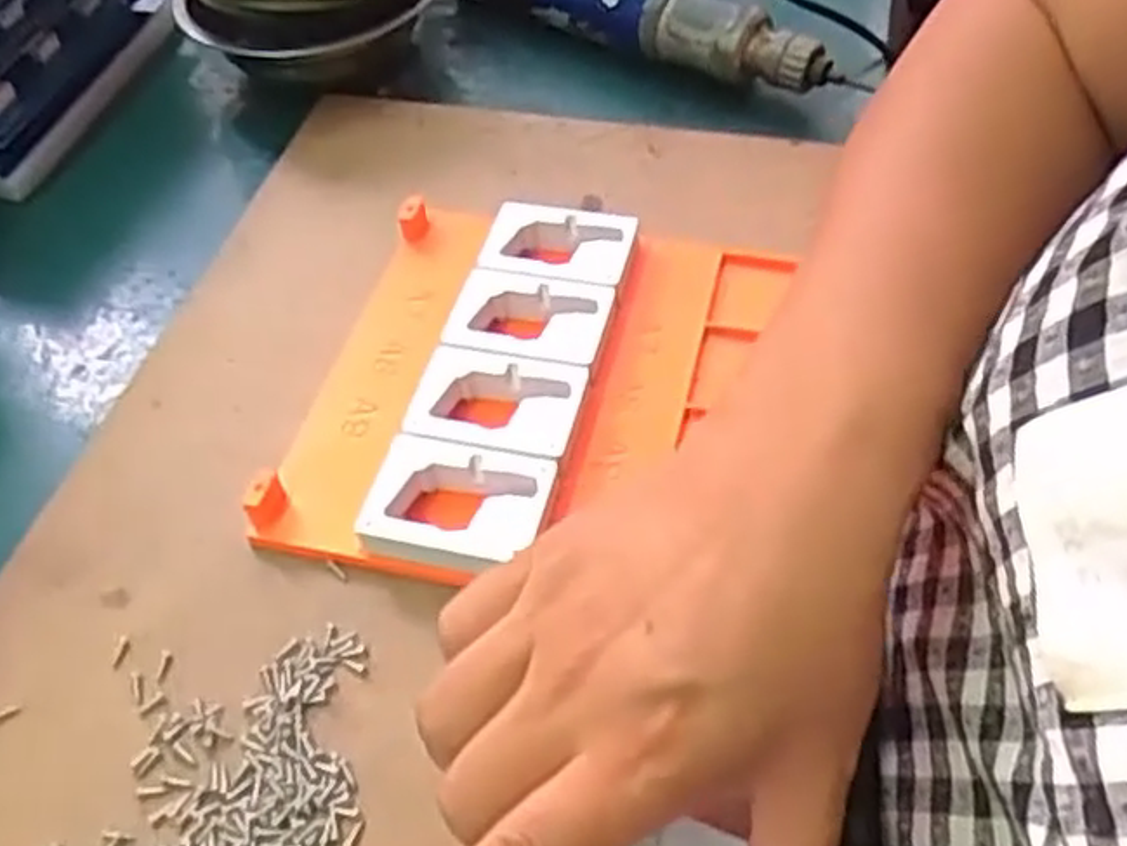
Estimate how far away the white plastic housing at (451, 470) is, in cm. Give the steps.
Opposite edges: (369, 491), (543, 521)
Actual size ≈ 5.8 cm
Apparent size = √((543 - 369)² + (521 - 491)²) = 177 px
Focal length ≈ 1070 px
Distance = focal length × actual size / apparent size = 1070 × 5.8 / 177 = 35.1 cm
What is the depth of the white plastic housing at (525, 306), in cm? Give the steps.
Opposite edges: (454, 305), (607, 328)
Actual size ≈ 5.9 cm
Apparent size = √((607 - 454)² + (328 - 305)²) = 155 px
Distance = focal length × actual size / apparent size = 1070 × 5.9 / 155 = 40.7 cm
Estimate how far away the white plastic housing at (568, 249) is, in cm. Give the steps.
Opposite edges: (488, 231), (631, 252)
Actual size ≈ 5.8 cm
Apparent size = √((631 - 488)² + (252 - 231)²) = 145 px
Distance = focal length × actual size / apparent size = 1070 × 5.8 / 145 = 42.8 cm
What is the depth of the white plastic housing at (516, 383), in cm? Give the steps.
Opposite edges: (415, 388), (577, 415)
Actual size ≈ 5.7 cm
Apparent size = √((577 - 415)² + (415 - 388)²) = 164 px
Distance = focal length × actual size / apparent size = 1070 × 5.7 / 164 = 37.2 cm
